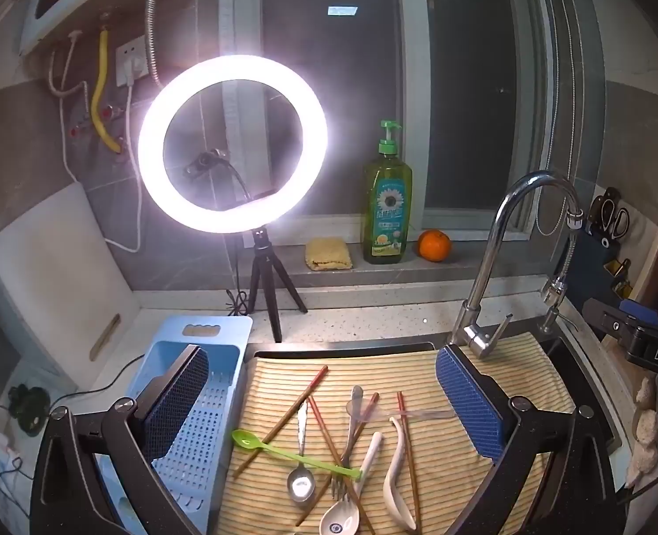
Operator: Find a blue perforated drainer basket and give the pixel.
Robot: (196, 420)
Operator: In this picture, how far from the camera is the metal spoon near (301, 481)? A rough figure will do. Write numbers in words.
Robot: two hundred forty-eight millimetres
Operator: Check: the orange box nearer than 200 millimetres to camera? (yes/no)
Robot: not in view
